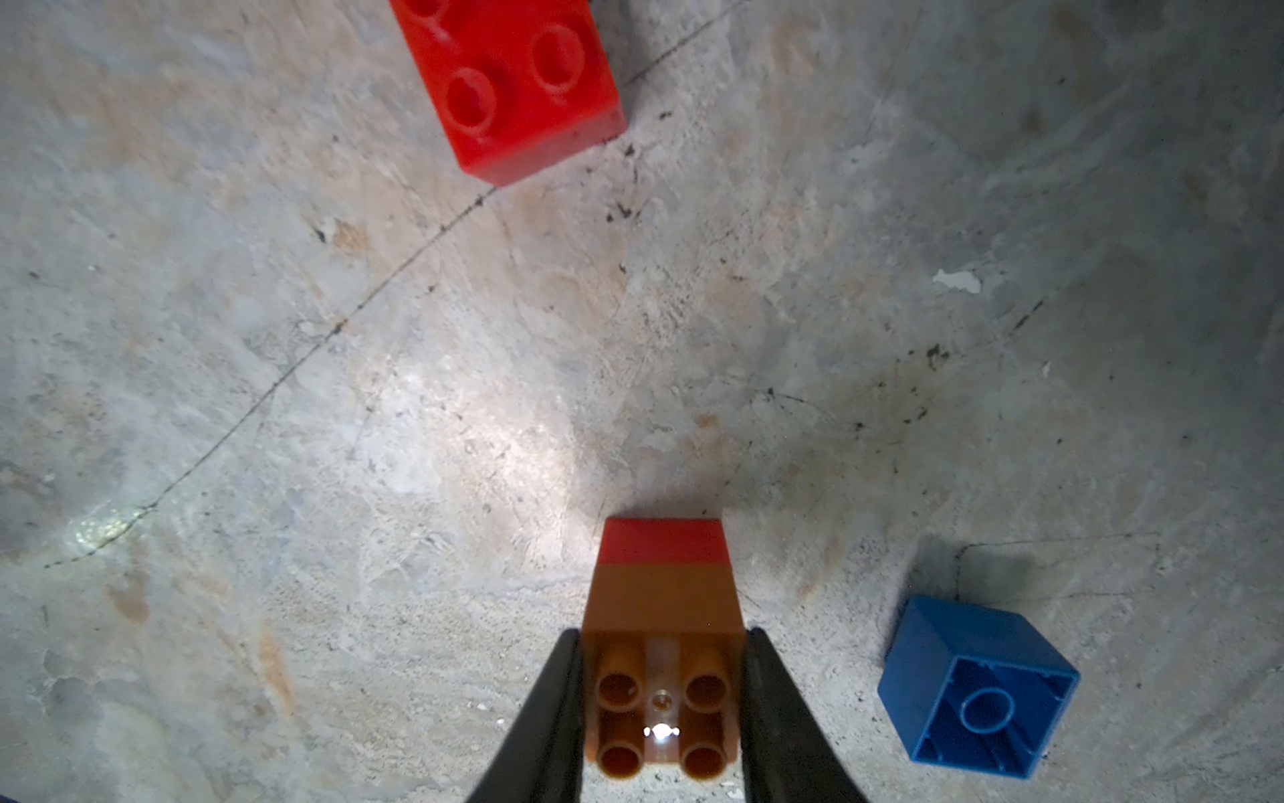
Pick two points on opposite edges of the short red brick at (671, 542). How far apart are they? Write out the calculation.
True size ≈ 2.9 cm
Endpoints: (601, 542), (725, 542)
Size in the image = 725 - 601 = 124 px
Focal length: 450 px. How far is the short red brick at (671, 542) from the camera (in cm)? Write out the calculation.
Depth = focal length · true size / size in the image = 450 · 2.9 / 124 = 10.5 cm
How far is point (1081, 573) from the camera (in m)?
0.122
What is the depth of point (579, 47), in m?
0.072
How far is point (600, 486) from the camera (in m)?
0.111
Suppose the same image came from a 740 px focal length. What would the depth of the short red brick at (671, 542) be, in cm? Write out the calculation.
Depth = focal length · true size / size in the image = 740 · 2.9 / 124 = 17.3 cm
